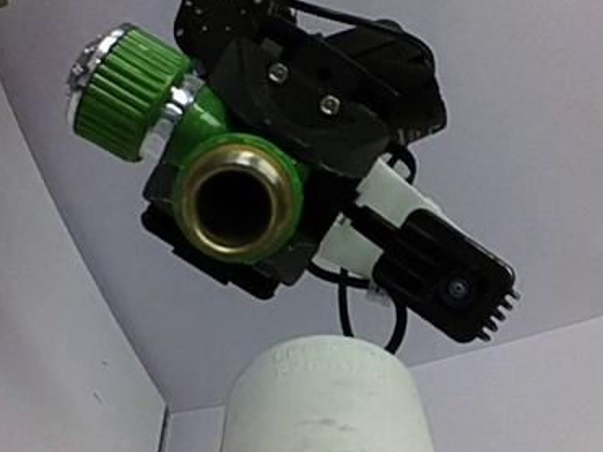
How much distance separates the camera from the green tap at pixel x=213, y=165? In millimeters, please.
I'd say 140 millimeters.
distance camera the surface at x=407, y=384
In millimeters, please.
Somewhere near 93 millimeters.
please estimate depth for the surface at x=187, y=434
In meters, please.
Roughly 0.928 meters.
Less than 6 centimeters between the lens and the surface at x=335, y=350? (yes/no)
No.
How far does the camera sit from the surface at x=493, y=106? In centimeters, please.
Looks like 71.4 centimeters.
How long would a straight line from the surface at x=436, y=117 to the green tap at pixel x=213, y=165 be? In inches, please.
Approximately 7.0 inches.
